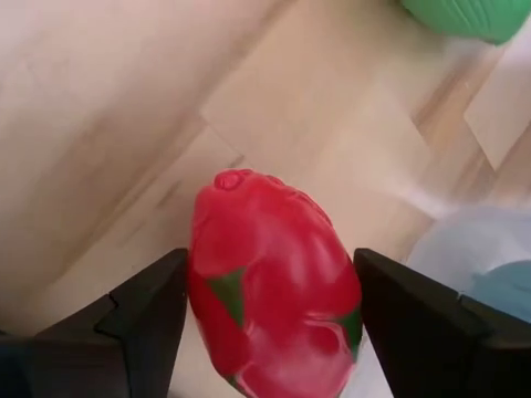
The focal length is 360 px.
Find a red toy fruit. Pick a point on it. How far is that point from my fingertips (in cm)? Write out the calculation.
Where the fingertips would meet: at (280, 263), depth ≈ 10.9 cm
Red toy fruit: at (274, 285), depth ≈ 8.6 cm
Ahead = object depth − fingertip depth = 8.6 − 10.9 = -2.3 cm
Right of the fingertips ≈ -0.3 cm
Down from the fingertips ≈ 0.1 cm
Straight-line distance = √(ahead² + right² + down²) = √((-2.3)² + (-0.3)² + 0.1²) = 2.3 cm
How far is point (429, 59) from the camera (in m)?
0.153
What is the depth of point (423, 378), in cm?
7.3
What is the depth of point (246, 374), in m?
0.085
